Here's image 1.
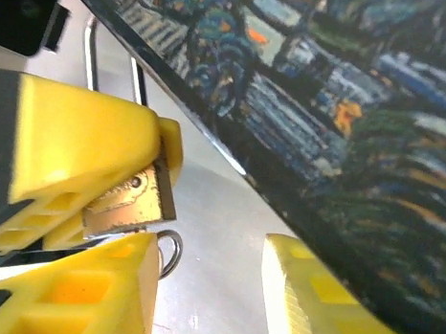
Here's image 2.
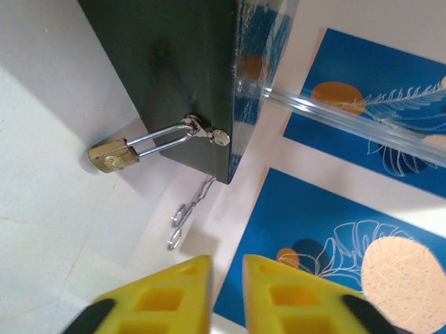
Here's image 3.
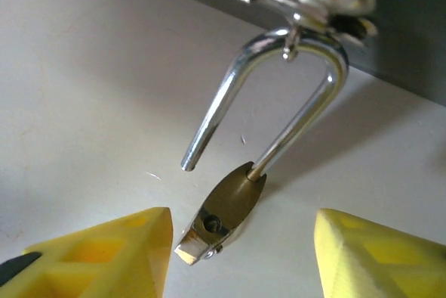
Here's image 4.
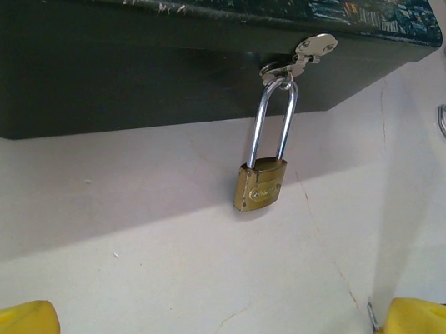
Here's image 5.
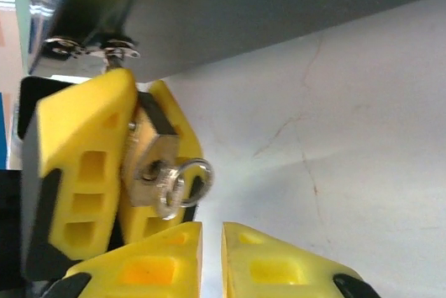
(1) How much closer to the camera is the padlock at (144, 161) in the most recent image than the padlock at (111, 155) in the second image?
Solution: 8.4 cm
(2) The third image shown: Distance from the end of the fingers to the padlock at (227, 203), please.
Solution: Approximately 1.3 cm
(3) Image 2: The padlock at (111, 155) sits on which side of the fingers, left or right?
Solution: Left
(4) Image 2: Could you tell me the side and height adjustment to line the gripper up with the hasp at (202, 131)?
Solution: Left: 1.8 cm, then up: 0.9 cm
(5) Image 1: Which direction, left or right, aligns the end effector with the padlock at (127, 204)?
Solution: Left
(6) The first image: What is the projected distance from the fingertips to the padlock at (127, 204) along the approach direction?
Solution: Approximately 1.5 cm
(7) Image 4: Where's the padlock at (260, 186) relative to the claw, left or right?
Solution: Right
